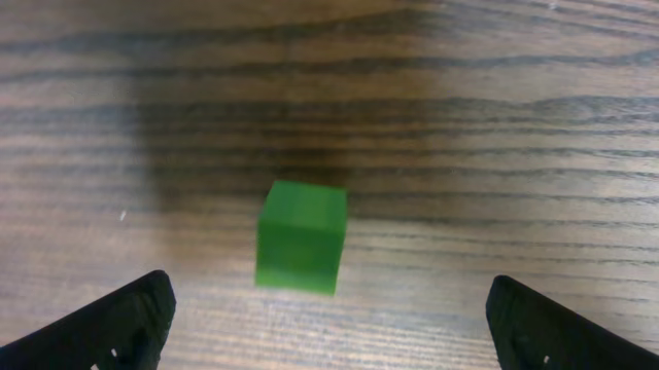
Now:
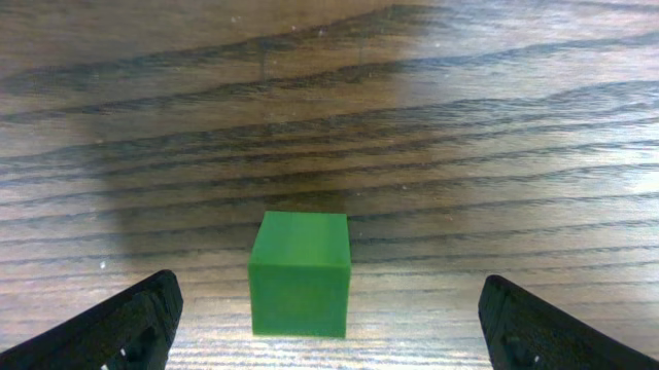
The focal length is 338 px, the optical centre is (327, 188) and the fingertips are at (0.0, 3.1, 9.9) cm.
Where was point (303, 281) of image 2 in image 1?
[304, 241]
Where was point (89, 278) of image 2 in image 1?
[108, 227]
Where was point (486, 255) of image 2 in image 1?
[467, 240]
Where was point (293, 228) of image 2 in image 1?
[298, 199]
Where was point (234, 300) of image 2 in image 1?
[238, 259]
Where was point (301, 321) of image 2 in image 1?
[296, 279]
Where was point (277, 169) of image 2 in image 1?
[289, 143]
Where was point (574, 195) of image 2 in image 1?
[548, 193]
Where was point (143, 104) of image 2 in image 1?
[178, 73]
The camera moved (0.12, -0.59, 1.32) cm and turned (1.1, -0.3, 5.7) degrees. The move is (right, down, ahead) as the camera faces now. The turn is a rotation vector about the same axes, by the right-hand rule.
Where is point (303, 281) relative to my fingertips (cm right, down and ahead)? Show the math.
Match in image 1: (304, 241)
Lens distortion: small
With the camera's turn undone = (304, 241) rotated by (-1.1, 0.3, -5.7) degrees = (311, 250)
Parallax in y = 250 − 281 = -31 px
Pixels from centre = 250 − 188 = 62 px
Depth = (focal length × move down − pixels from centre × move ahead) / parallax = (338 × (-0.59) − 62 × 1.32) / (-31) = (-199.42 − 81.84) / (-31) = -281.26 / (-31) = 9.1 cm
Right of the camera = (x − centre x) × depth / focal length = (303 − 327) × 9.1 / 338 = -0.6 cm
Down from the camera = (y − centre y) × depth / focal length = (281 − 188) × 9.1 / 338 = 2.5 cm
Offset = (right, down, depth) − fingertips = (-0.6, 2.5, 9.1) − (0.0, 3.1, 9.9) = (-0.6, -0.6, -0.8) cm
Is that point where the fingertips would close? yes
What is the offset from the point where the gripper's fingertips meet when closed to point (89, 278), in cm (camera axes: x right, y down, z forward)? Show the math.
Match in image 1: (108, 227)
Lens distortion: small
With the camera's turn undone = (108, 227) rotated by (-1.1, 0.3, -5.7) degrees = (115, 255)
Parallax in x = 115 − 89 = 26 px
Pixels from centre = 115 − 327 = -212 px
Depth = (focal length × move right − pixels from centre × move ahead) / parallax = (338 × 0.12 − (-212) × 1.32) / 26 = (40.56 − (-279.84)) / 26 = 320.4 / 26 = 12.3 cm
Right of the camera = (x − centre x) × depth / focal length = (89 − 327) × 12.3 / 338 = -8.7 cm
Down from the camera = (y − centre y) × depth / focal length = (278 − 188) × 12.3 / 338 = 3.3 cm
Offset = (right, down, depth) − fingertips = (-8.7, 3.3, 12.3) − (0.0, 3.1, 9.9) = (-8.7, 0.2, 2.4) cm
Is that point where the fingertips would close? no
